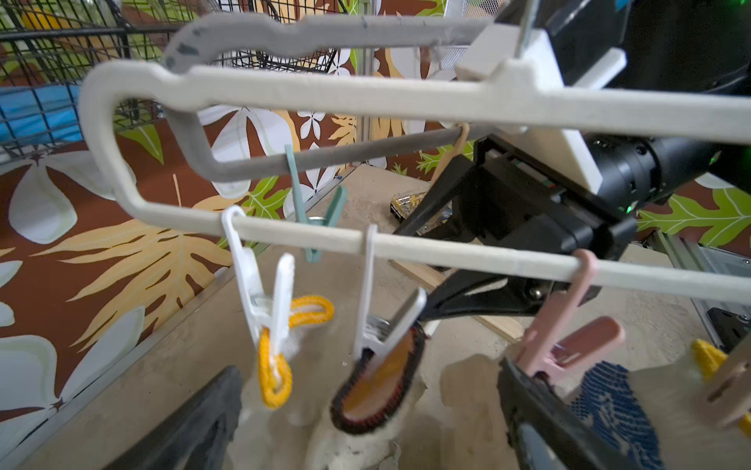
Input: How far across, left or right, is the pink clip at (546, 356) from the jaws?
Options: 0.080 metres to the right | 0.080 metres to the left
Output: 0.080 metres to the right
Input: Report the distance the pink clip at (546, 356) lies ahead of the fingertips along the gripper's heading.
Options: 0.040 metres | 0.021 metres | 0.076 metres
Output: 0.021 metres
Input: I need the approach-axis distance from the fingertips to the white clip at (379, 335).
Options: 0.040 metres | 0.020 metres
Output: 0.040 metres
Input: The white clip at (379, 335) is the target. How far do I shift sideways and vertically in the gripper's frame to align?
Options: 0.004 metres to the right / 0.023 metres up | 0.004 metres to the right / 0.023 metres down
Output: 0.004 metres to the right / 0.023 metres down
